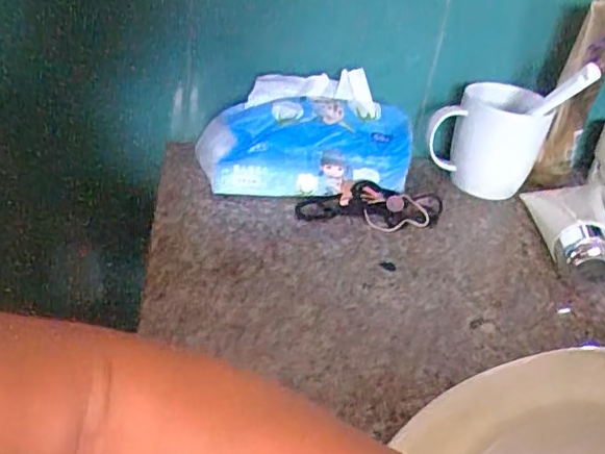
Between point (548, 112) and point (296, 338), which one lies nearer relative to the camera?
point (296, 338)

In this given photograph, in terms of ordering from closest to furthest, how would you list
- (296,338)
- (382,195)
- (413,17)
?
(296,338), (382,195), (413,17)

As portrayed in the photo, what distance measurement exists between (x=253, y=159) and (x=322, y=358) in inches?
8.60

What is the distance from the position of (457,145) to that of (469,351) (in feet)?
0.811

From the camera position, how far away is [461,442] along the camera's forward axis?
34.4 cm

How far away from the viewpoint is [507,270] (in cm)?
50.5

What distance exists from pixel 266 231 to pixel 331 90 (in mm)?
157

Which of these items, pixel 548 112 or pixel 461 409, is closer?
pixel 461 409

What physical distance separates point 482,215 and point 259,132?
0.743 ft

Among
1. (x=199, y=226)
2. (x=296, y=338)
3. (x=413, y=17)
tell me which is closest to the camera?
(x=296, y=338)

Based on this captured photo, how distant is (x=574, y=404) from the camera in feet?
1.217

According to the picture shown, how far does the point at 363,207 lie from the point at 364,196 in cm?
1.3

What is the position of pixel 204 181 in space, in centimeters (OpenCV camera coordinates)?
(-9.1, -4.2, 56.0)

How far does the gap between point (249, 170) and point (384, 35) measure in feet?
0.870

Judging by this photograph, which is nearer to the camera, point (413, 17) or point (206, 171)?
point (206, 171)

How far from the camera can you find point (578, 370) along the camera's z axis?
393 mm

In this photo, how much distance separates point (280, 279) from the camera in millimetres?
458

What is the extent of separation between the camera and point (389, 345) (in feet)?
1.362

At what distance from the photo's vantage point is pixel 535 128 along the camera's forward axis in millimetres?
557

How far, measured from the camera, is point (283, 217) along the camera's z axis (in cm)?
53.1

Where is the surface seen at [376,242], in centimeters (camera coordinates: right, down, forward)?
(6.3, 1.3, 51.7)

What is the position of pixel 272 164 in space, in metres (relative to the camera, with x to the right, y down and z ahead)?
(-0.028, -0.058, 0.550)

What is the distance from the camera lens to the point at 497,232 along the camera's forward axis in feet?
1.807
